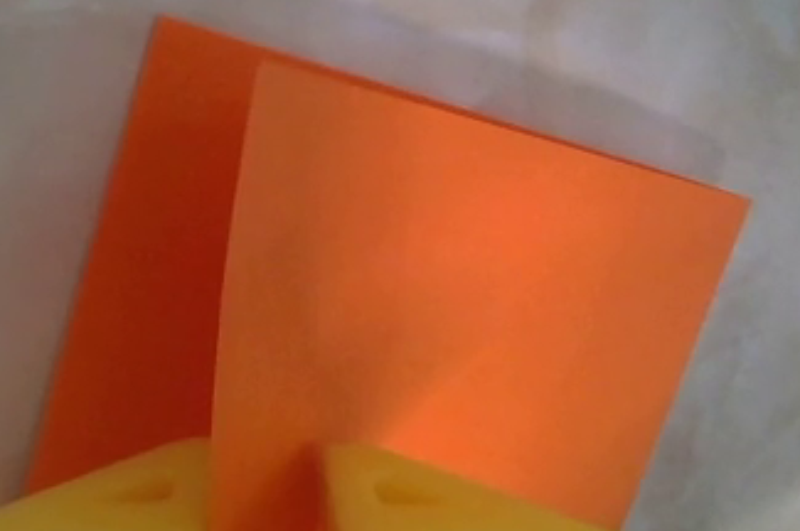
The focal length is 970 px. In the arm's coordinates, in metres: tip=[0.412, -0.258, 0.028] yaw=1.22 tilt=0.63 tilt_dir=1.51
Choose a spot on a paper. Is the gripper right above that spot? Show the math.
Paper: at (459, 274)
Going straight down, the gripper lands at: (216, 431)
Offset right in the image ≈ 0.030 m
Offset up in the image ≈ 0.012 m
Image right, in the arm's axes = (cos(yaw), sin(yaw)) = (cos(1.22), sin(1.22)) = (0.344, 0.939)
Image up, in the arm's axes = (-sin(yaw), cos(yaw)) = (-0.939, 0.344)
Move = offset right × image right + offset up × image up = 0.030 × (0.344, 0.939) + 0.012 × (-0.939, 0.344) = (-0.001, 0.032) m
Goal = tip + move = (0.412, -0.258) + (-0.001, 0.032) = (0.411, -0.226) m
Length of the move = √((-0.001)² + 0.032²) = 0.032 m
Lined up (within 0.02 m)? 0.032 ≥ 0.02, so no
